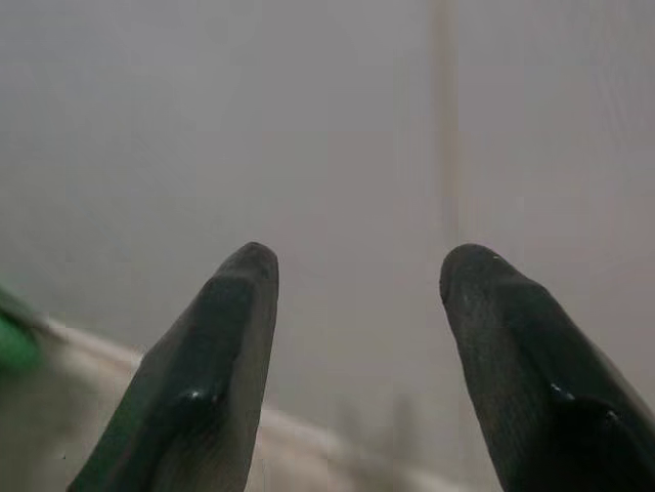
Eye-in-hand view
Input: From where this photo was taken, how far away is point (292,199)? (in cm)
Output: Point (292,199) sits about 24.1 centimetres away.
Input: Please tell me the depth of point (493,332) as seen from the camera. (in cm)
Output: The depth is 7.3 centimetres.
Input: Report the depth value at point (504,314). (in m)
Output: The depth is 0.071 metres.
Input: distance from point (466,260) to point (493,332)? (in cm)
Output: Somewhere around 2.3 centimetres.
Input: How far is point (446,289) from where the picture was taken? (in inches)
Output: Depth: 3.9 inches.
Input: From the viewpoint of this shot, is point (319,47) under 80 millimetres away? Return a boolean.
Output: False
